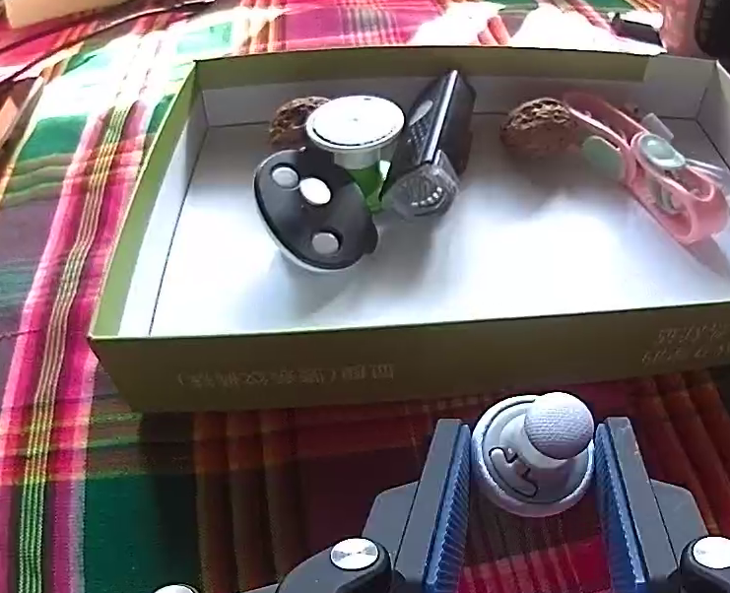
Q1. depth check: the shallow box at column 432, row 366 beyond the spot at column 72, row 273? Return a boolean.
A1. False

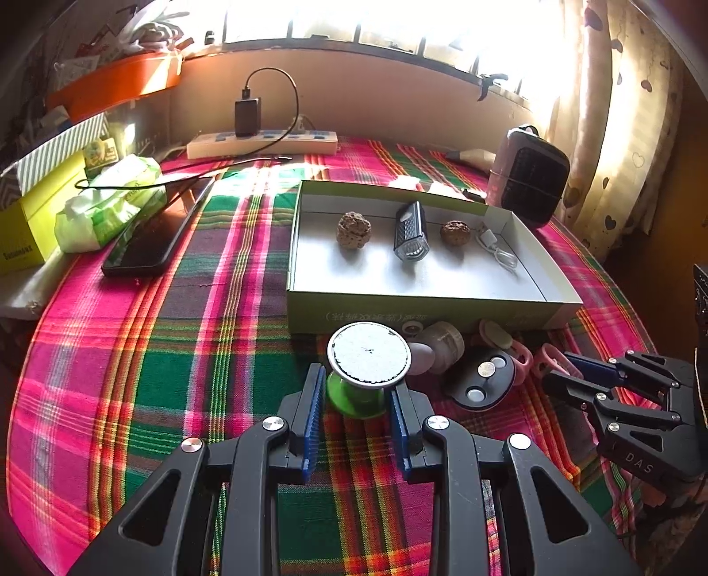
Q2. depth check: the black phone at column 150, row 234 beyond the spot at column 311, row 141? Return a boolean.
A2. False

